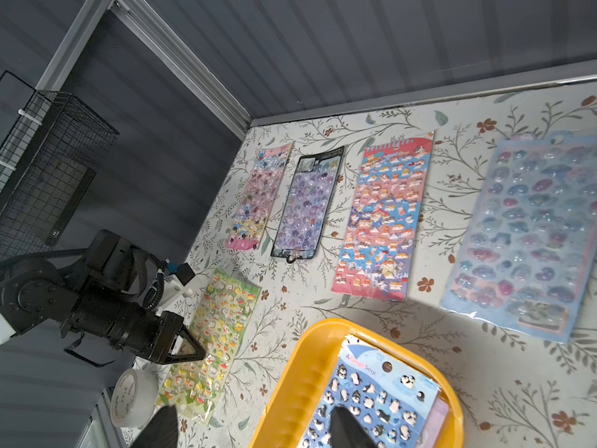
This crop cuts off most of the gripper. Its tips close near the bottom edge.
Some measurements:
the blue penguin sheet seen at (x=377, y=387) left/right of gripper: right
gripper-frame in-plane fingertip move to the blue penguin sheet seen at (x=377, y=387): 12.3 cm to the right, 15.8 cm down
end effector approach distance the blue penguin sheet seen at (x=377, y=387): 15.1 cm
